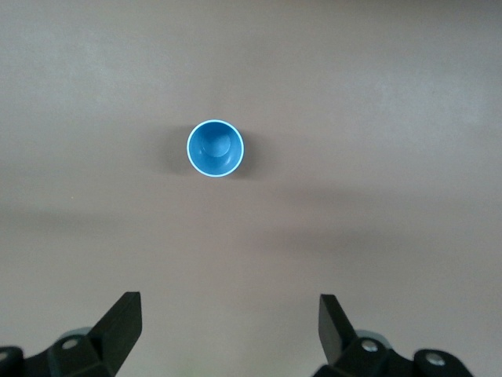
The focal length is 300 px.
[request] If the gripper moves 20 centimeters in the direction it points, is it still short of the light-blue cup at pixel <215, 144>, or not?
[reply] Yes.
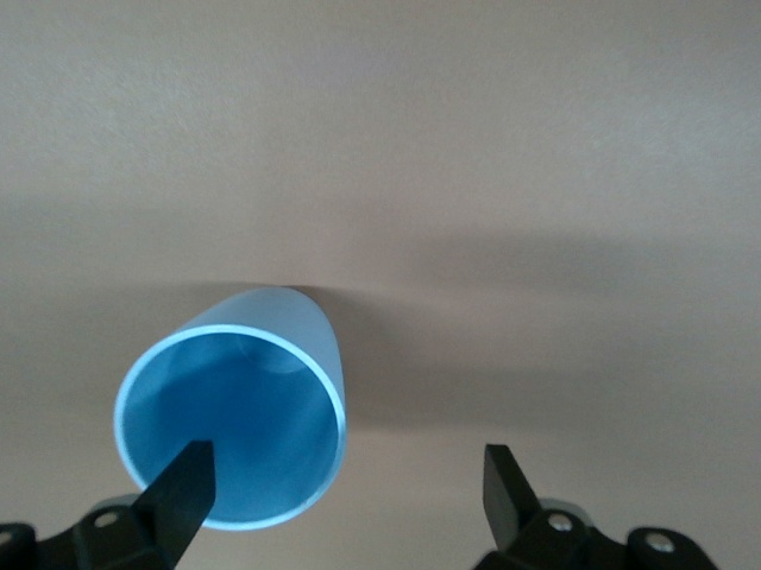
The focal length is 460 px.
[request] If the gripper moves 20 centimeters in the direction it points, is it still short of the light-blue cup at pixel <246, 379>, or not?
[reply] No.
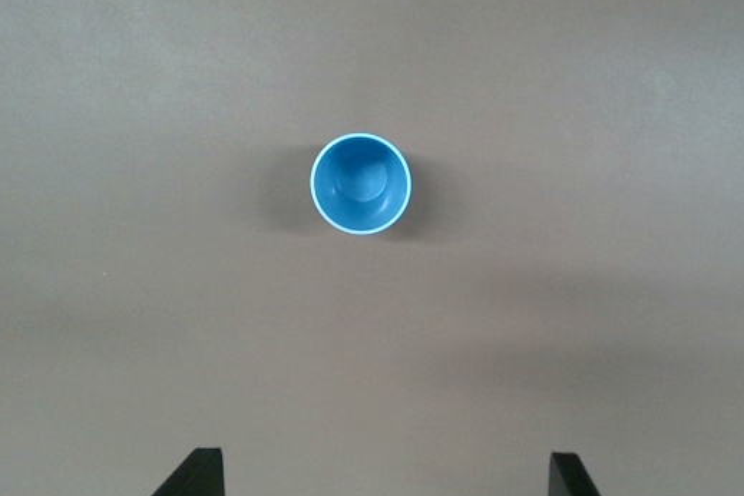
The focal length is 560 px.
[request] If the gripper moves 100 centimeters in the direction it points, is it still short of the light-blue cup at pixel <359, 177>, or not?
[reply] No.
